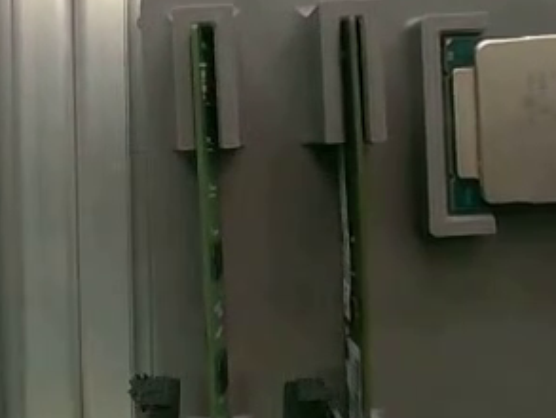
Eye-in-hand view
(1) how far apart the spot at pixel [285, 246] and the spot at pixel [420, 339]
Use centimetres.
Solution: Straight line: 4.5 centimeters.
(2) Can you tell if the spot at pixel [266, 356] is more than 44 centimeters away from the camera?
Solution: no
(3) What's the distance to the spot at pixel [63, 126] from the camera position (centimetres)?
Solution: Roughly 20.4 centimeters.
(4) What's the z-distance of the spot at pixel [264, 403] from the camera (centimetres)?
Solution: Roughly 20.9 centimeters from the viewpoint.
(5) Estimate the camera's range to the spot at pixel [285, 246]. Use centimetres.
Solution: The spot at pixel [285, 246] sits about 20.7 centimeters away.
